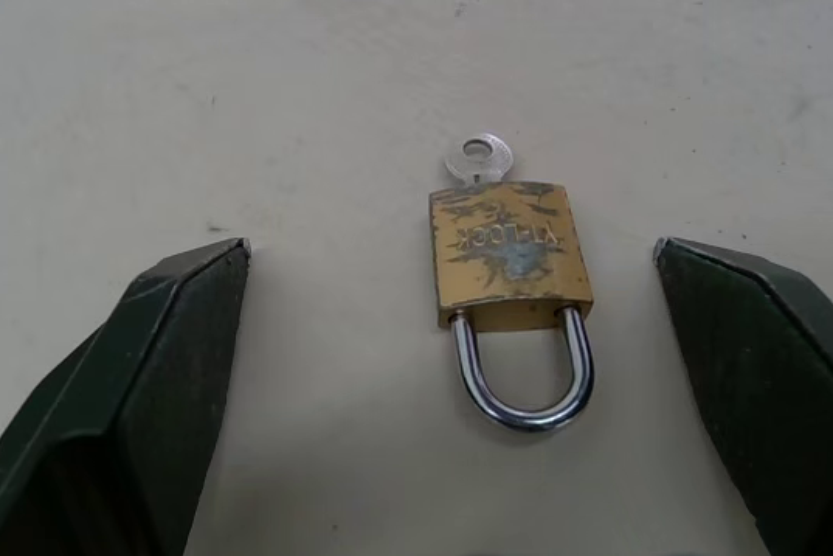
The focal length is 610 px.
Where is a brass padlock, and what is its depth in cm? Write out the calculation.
Location: (506, 250)
Endpoints: (436, 289), (586, 275)
Span in pixels = √((586 - 436)² + (289 - 275)²) = 151 px
Real span ≈ 2.3 cm
Depth = focal length · real span / span in pixels = 610 · 2.3 / 151 = 9.3 cm
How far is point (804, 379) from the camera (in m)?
0.066
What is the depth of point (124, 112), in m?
0.126
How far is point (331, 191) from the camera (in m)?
0.115
